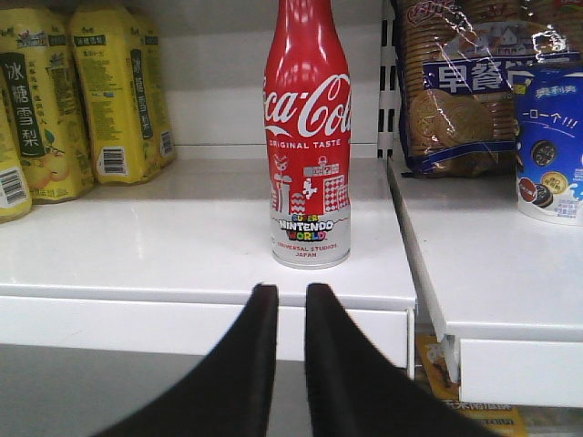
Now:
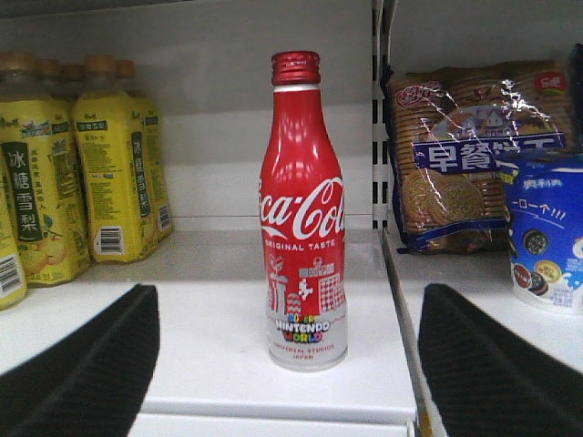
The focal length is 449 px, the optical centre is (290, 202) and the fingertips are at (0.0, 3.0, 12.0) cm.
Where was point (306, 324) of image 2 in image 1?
[310, 223]
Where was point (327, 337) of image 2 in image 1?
[330, 236]
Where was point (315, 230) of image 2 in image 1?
[321, 128]
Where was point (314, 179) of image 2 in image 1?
[321, 74]
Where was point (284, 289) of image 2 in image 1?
[288, 189]
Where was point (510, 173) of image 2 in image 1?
[523, 82]
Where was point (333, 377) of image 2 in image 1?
[336, 273]
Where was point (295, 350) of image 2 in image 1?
[298, 249]
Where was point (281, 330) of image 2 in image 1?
[285, 230]
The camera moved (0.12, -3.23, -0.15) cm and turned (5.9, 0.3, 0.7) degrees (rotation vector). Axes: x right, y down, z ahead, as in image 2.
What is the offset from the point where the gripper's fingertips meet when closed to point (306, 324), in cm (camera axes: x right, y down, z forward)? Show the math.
In image 1: (310, 223)
Lens distortion: small
Corrected for the turn = (310, 223) rotated by (-5.9, -0.3, -0.7) degrees = (308, 269)
Disparity in y = 269 - 324 = -55 px
Pixels from centre = 269 - 202 = 67 px
Depth = (focal length · move down - pixels from centre · move ahead) / disparity = (449 · (-3.23) - 67 · (-0.15)) / (-55) = (-1450.27 - (-10.05)) / (-55) = -1440.22 / (-55) = 26.2 cm
Right of the camera = (x - centre x) · depth / focal length = (306 - 290) · 26.2 / 449 = 0.9 cm
Down from the camera = (y - centre y) · depth / focal length = (324 - 202) · 26.2 / 449 = 7.1 cm
From the fingertips = (right, down, depth) - fingertips = (0.9, 7.1, 26.2) - (0.0, 3.0, 12.0) = (0.9, 4.1, 14.2) cm
Is that point where the fingertips would close? no
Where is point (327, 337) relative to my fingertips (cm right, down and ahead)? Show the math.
In image 1: (330, 236)
Lens distortion: small
Corrected for the turn = (330, 236) rotated by (-5.9, -0.3, -0.7) degrees = (329, 283)
Disparity in y = 283 - 337 = -54 px
Pixels from centre = 283 - 202 = 81 px
Depth = (focal length · move down - pixels from centre · move ahead) / disparity = (449 · (-3.23) - 81 · (-0.15)) / (-54) = (-1450.27 - (-12.15)) / (-54) = -1438.12 / (-54) = 26.6 cm
Right of the camera = (x - centre x) · depth / focal length = (327 - 290) · 26.6 / 449 = 2.2 cm
Down from the camera = (y - centre y) · depth / focal length = (337 - 202) · 26.6 / 449 = 8.0 cm
From the fingertips = (right, down, depth) - fingertips = (2.2, 8.0, 26.6) - (0.0, 3.0, 12.0) = (2.2, 5.0, 14.6) cm
Is that point where the fingertips would close? no
